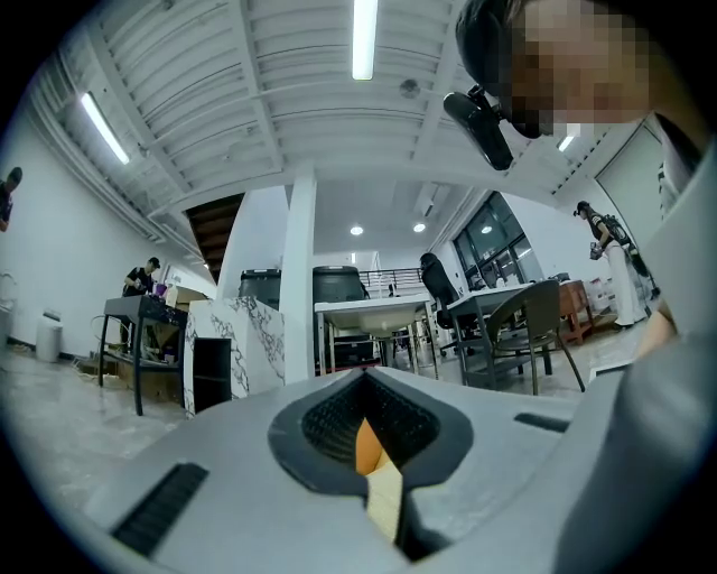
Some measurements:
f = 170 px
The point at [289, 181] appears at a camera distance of 199.1 centimetres.
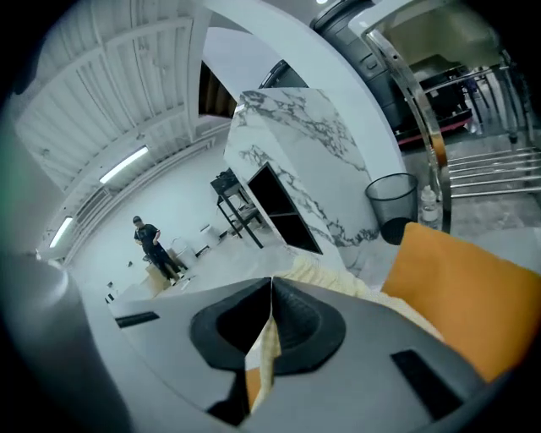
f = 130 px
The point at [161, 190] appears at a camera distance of 277.5 centimetres.
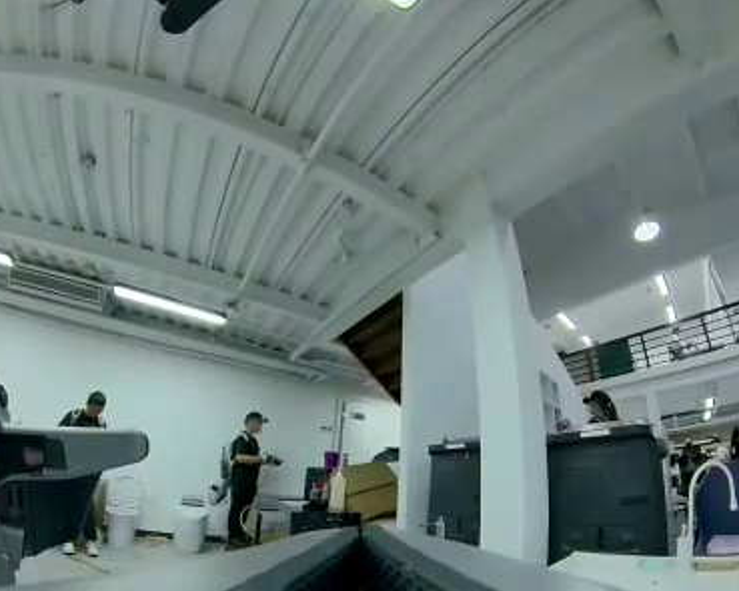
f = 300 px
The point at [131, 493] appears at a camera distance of 241.8 centimetres.
